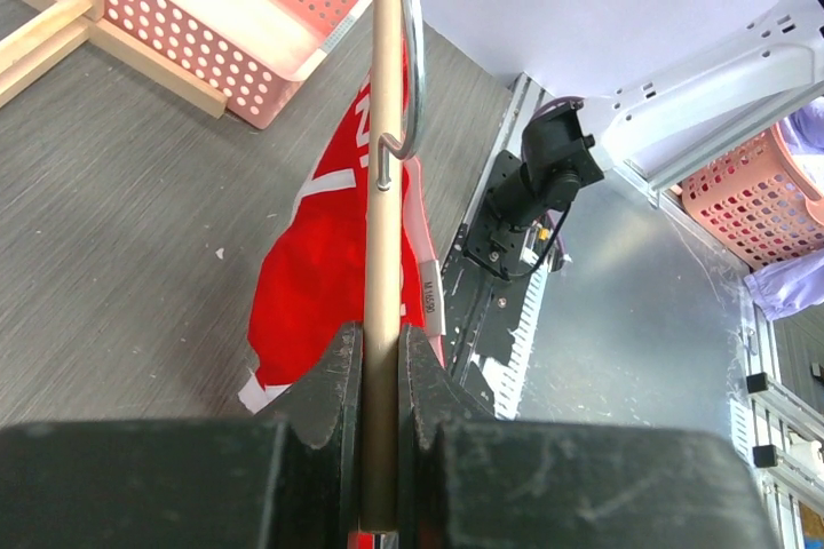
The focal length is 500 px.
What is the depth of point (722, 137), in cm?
73.9
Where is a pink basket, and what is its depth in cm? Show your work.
Pixel: (755, 203)
Opposite edges: (726, 245), (806, 179)
Apparent size = √((806 - 726)² + (245 - 179)²) = 104 px
Physical size ≈ 15.7 cm
Depth = focal length × physical size / apparent size = 500 × 15.7 / 104 = 75.5 cm
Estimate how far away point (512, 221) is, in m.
0.596
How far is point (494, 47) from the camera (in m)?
0.790
